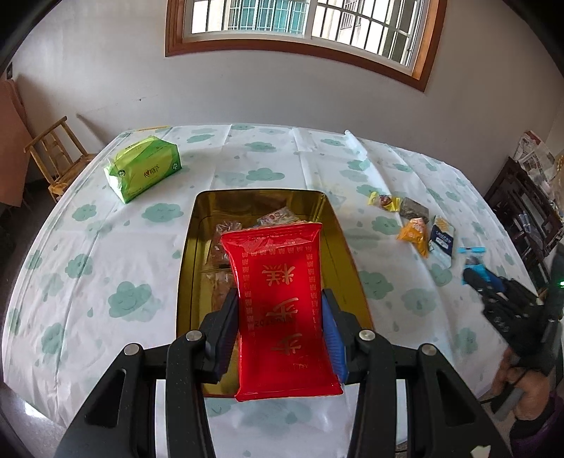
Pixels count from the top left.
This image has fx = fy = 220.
Ranking pixel <123, 129> and pixel <454, 152> by distance from the camera, which comes out farther?

pixel <454, 152>

Could you tell me how far apart pixel <395, 77> and pixel <454, 152> really are? (in centimetres) Digits only.

84.4

How far away from the viewer does pixel <411, 392> sit? (in centimetres) Digits only.

5.3

Depth estimate for pixel <395, 77>, please. (in centimetres) Digits only.

88.5

Quick one: depth of pixel <226, 94>? (in centimetres) Digits only.

97.8

Report the depth value at pixel <257, 103>. (in centimetres) Digits only.

104.0

Based on this photo, what's the distance between pixel <411, 392> and pixel <226, 94>? (in centimetres) Digits only.

131.1

